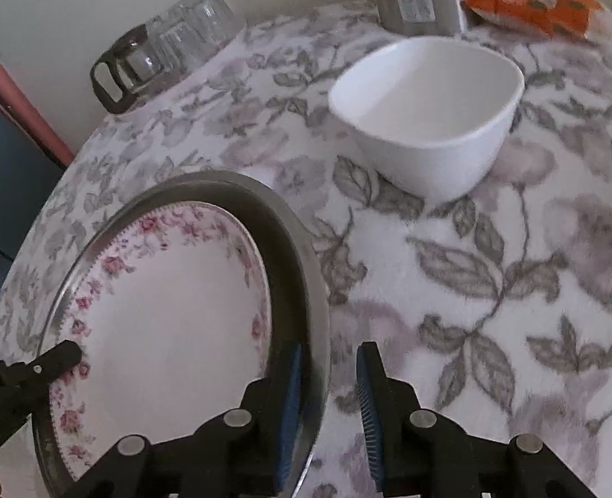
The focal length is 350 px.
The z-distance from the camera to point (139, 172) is 37 cm.
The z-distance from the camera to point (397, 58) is 22 cm.
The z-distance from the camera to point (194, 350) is 18 cm.
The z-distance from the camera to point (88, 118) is 103 cm.
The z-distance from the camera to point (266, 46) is 44 cm.
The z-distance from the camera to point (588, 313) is 14 cm.
